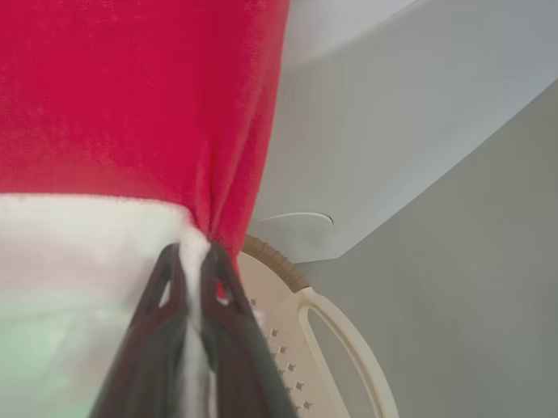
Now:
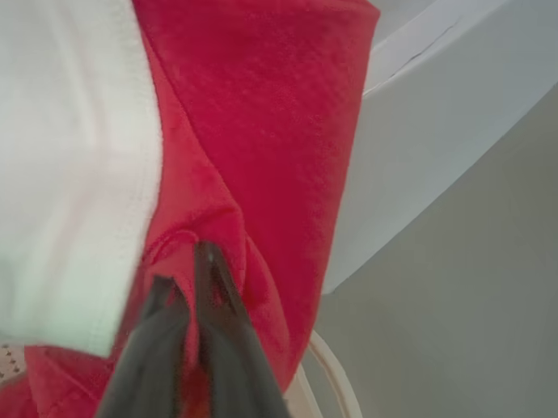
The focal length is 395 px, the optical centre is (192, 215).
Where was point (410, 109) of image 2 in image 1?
[489, 22]
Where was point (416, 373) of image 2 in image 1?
[432, 347]
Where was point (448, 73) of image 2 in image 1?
out of view
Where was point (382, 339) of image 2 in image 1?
[395, 311]
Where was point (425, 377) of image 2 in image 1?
[441, 350]
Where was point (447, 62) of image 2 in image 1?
out of view
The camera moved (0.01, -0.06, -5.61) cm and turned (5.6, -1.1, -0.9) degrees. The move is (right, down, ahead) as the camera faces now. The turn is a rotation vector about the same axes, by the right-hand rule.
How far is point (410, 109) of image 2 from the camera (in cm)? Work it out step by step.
Match in image 1: (489, 22)
Lens distortion: too large to triangulate
Depth ≈ 19.6 cm
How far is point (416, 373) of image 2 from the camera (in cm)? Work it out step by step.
Match in image 1: (432, 347)
Lens distortion: small
Without the rotation = (432, 347) rotated by (-5.6, 1.1, 0.9) degrees = (450, 398)
Parallax in x = 450 - 416 = 34 px
Pixels from centre = 450 - 192 = 258 px
Depth = (focal length · move right - pixels from centre · move ahead) / parallax = (395 · 0.01 - 258 · (-5.61)) / 34 = (3.95 - (-1447.38)) / 34 = 1451.33 / 34 = 42.7 cm
